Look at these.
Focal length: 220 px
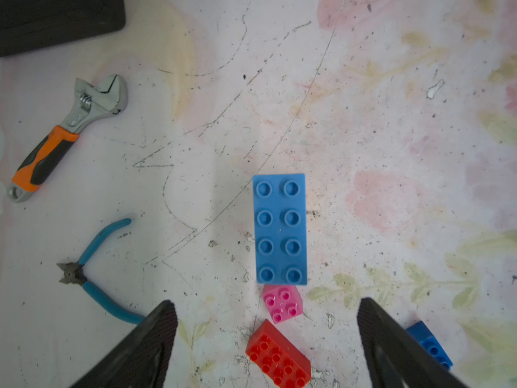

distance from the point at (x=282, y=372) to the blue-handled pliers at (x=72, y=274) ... 26.5 cm
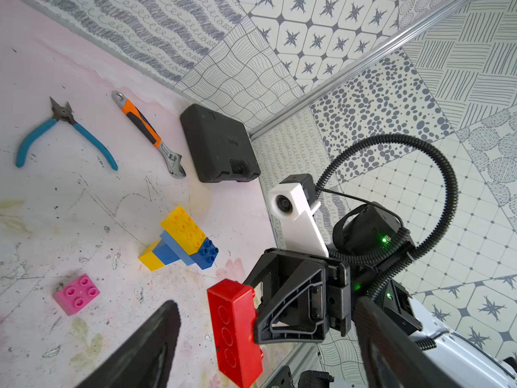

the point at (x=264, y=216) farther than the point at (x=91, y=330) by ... 47.4 cm
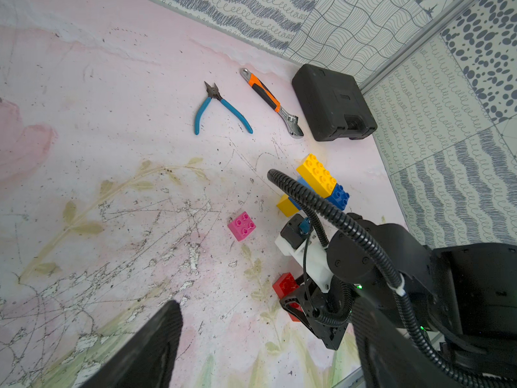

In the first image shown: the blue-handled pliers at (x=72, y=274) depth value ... 27.3 cm
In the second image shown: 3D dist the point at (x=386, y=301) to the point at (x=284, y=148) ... 68.5 cm
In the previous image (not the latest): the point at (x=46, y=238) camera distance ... 28.9 cm
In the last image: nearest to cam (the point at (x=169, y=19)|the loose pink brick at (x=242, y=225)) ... the loose pink brick at (x=242, y=225)
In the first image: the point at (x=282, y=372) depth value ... 22.3 cm
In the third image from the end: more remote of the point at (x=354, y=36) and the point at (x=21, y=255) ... the point at (x=21, y=255)
